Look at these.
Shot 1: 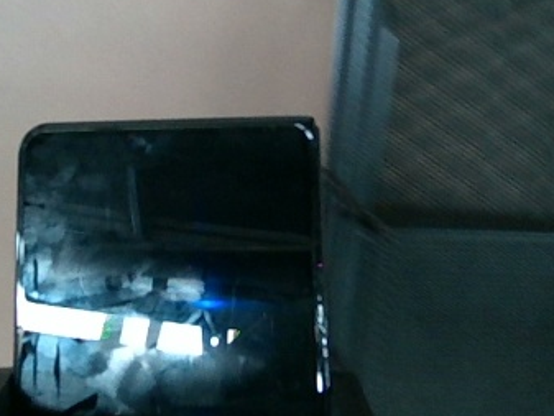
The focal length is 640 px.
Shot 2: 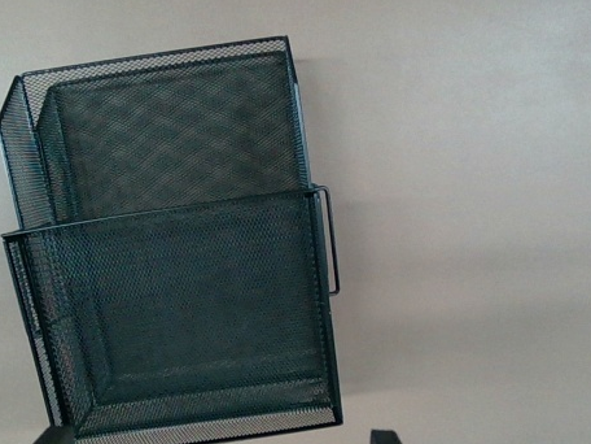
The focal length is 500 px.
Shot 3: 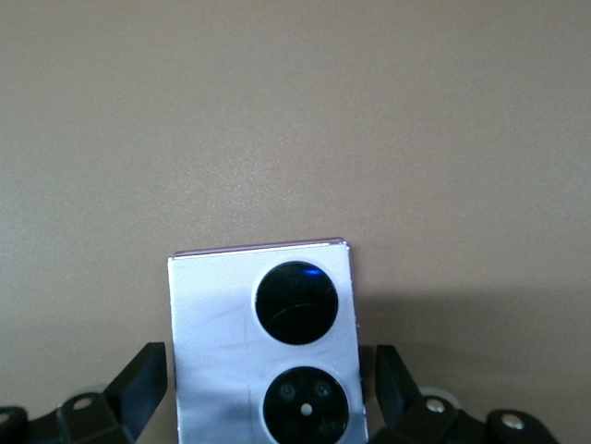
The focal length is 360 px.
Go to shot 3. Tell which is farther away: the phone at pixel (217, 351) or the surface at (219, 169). the surface at (219, 169)
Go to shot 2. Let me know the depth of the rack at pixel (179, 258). about 530 millimetres
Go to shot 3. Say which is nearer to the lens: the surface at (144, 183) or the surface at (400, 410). the surface at (400, 410)
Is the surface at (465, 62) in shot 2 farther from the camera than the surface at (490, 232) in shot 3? yes
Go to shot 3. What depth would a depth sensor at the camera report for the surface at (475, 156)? about 154 millimetres
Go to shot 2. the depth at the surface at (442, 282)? about 564 millimetres
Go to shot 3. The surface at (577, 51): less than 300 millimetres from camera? yes
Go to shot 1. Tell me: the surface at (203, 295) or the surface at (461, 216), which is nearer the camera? the surface at (203, 295)
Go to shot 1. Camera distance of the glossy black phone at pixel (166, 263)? about 144 millimetres
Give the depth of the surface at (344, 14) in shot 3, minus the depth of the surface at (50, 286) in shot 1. 23 millimetres
